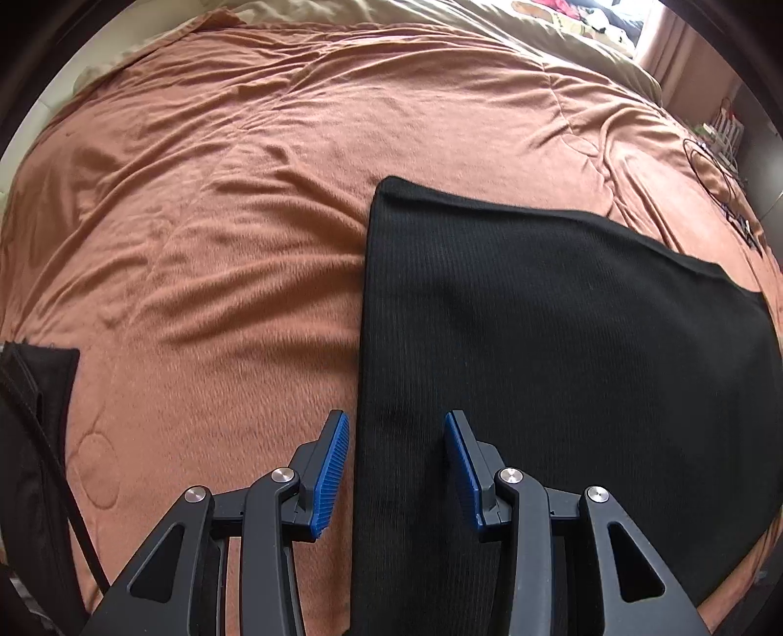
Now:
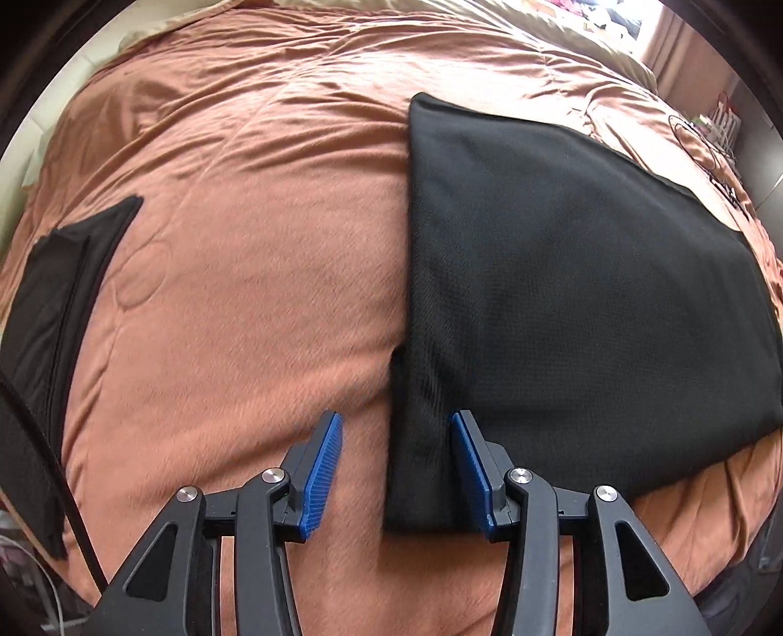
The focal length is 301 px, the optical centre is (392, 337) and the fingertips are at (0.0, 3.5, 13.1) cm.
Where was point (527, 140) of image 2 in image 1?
[526, 256]
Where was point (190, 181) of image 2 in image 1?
[116, 338]
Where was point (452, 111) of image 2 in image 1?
[430, 208]
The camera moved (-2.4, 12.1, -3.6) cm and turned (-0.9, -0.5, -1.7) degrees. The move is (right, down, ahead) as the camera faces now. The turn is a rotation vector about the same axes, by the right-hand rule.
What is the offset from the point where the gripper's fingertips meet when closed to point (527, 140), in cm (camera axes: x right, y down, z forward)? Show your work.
Match in image 1: (526, 256)
Lens distortion: too large to triangulate
Depth by eye ≈ 19.2 cm
Right of the camera ≈ 11.2 cm
Down from the camera ≈ -16.4 cm
Offset = (right, down, depth) - fingertips = (11.2, -16.4, 19.2) - (0.0, 3.5, 13.1) = (11.2, -19.9, 6.1) cm
Would the fingertips close on that exact spot? no
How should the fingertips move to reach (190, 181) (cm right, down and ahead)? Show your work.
Match in image 1: (116, 338)
Lens distortion: too large to triangulate
Depth by eye ≈ 18.0 cm
Right of the camera ≈ -16.6 cm
Down from the camera ≈ -12.8 cm
Offset = (right, down, depth) - fingertips = (-16.6, -12.8, 18.0) - (0.0, 3.5, 13.1) = (-16.6, -16.3, 4.9) cm
Would the fingertips close on that exact spot? no
